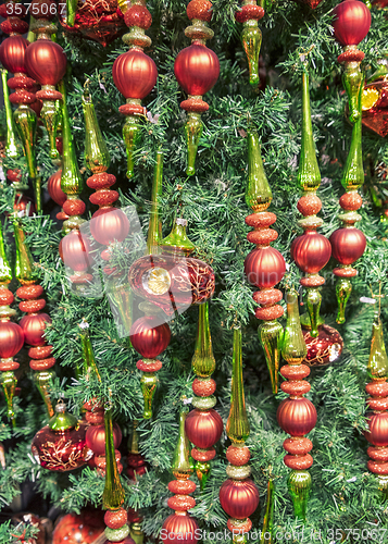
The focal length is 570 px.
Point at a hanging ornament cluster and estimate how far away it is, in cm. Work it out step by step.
Location: (264, 260)
Opposite edges: (253, 130), (275, 391)
Span in pixels = √((275 - 253)² + (391 - 130)²) = 262 px
Actual span ≈ 30.8 cm
Depth = focal length · actual span / span in pixels = 570 · 30.8 / 262 = 67.0 cm
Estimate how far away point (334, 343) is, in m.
0.769
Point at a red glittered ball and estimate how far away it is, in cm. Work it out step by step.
Location: (197, 70)
Opposite edges: (196, 95), (197, 44)
Span in pixels = √((197 - 196)² + (95 - 44)²) = 51 px
Actual span ≈ 5.9 cm
Depth = focal length · actual span / span in pixels = 570 · 5.9 / 51 = 65.9 cm
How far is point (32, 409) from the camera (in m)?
0.884
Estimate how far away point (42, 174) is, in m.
0.831
